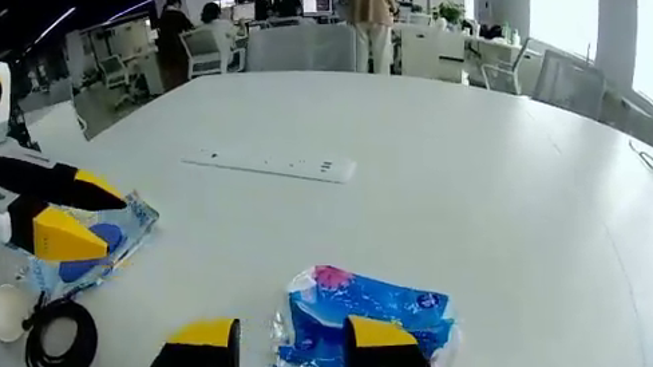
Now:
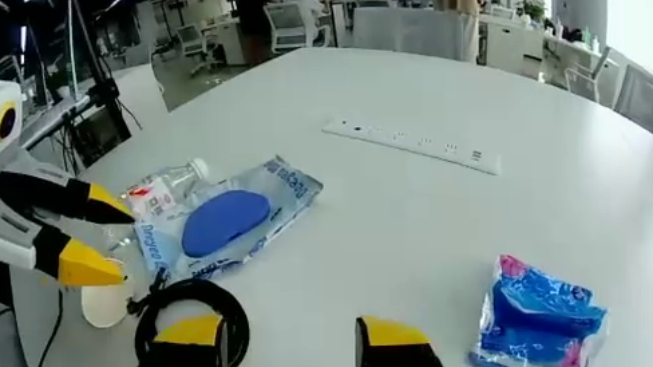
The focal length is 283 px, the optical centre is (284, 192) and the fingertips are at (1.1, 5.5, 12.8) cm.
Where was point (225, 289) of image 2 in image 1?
[85, 308]
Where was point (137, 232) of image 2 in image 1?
[29, 263]
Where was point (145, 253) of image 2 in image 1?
[33, 280]
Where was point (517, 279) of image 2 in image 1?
[336, 290]
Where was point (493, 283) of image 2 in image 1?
[287, 297]
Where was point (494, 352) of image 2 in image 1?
[299, 365]
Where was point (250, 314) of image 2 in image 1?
[100, 330]
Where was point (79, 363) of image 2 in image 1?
out of view
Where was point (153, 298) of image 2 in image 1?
[36, 316]
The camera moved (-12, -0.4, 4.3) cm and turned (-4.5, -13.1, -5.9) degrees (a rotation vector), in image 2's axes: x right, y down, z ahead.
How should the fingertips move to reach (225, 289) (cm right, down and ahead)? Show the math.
Match in image 1: (85, 308)
Lens distortion: too large to triangulate
Estimated depth ≈ 24.7 cm
Right of the camera ≈ -5.5 cm
Down from the camera ≈ 9.1 cm
From the fingertips = (right, down, depth) − fingertips = (-5.5, 9.1, 24.7) − (1.1, 5.5, 12.8) = (-6.6, 3.6, 11.9) cm
Would closing now pinch that exact spot? no
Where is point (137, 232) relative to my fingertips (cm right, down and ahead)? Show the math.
Match in image 1: (29, 263)
Lens distortion: too large to triangulate
Estimated depth ≈ 30.0 cm
Right of the camera ≈ -17.4 cm
Down from the camera ≈ 4.8 cm
From the fingertips = (right, down, depth) − fingertips = (-17.4, 4.8, 30.0) − (1.1, 5.5, 12.8) = (-18.5, -0.7, 17.2) cm
Would closing now pinch that exact spot? no
